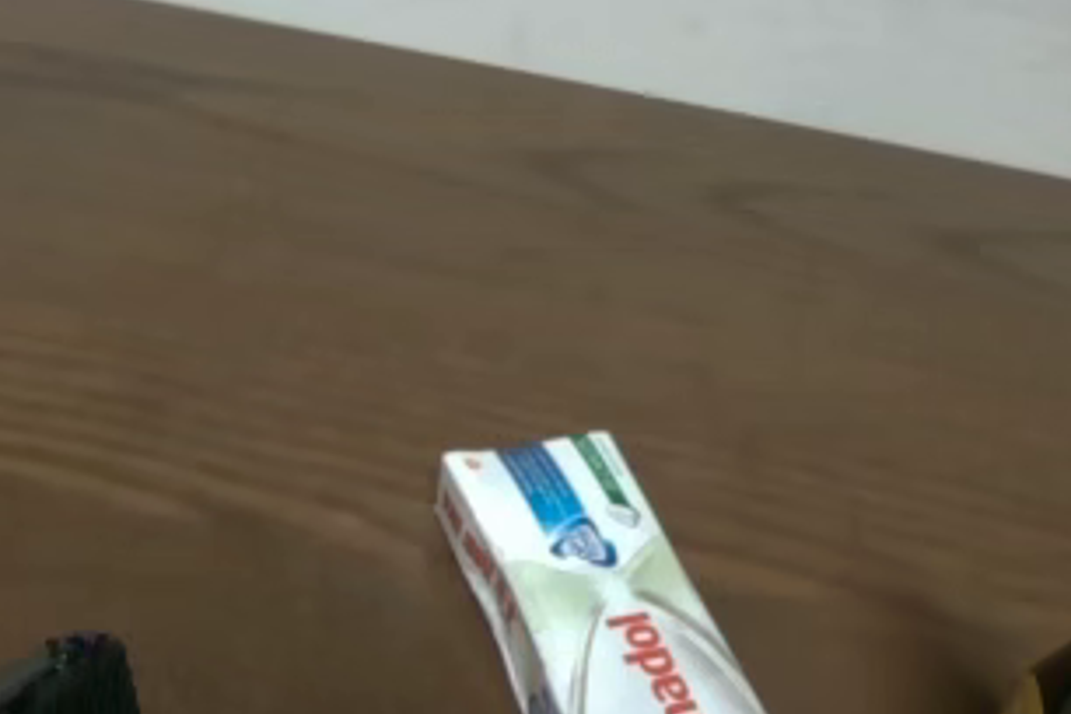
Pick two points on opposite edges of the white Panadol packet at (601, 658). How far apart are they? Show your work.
Actual span ≈ 5.1 cm
Endpoints: (513, 693), (708, 617)
Span in pixels = √((708 − 513)² + (693 − 617)²) = 209 px
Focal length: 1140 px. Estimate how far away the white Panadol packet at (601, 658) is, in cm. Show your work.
Depth = focal length × actual span ÷ span in pixels = 1140 × 5.1 ÷ 209 = 27.8 cm
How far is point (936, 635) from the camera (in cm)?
33.6
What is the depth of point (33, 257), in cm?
40.5
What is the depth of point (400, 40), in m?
0.611
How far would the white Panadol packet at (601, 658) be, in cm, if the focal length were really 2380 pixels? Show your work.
Depth = focal length × actual span ÷ span in pixels = 2380 × 5.1 ÷ 209 = 58.1 cm
